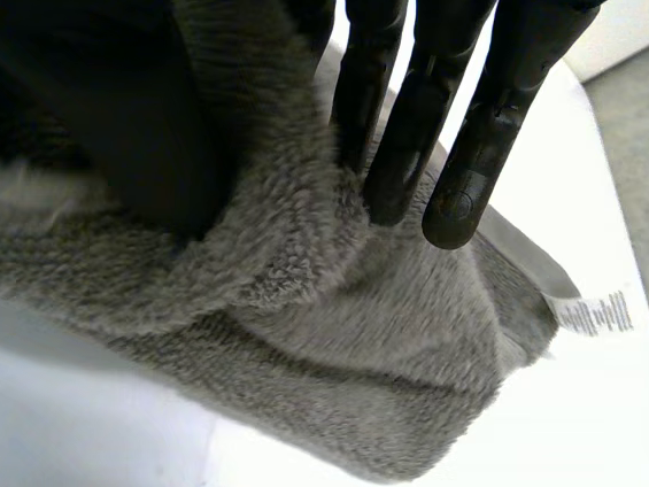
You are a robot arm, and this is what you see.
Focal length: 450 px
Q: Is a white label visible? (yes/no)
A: Yes.
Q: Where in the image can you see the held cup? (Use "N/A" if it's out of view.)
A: N/A
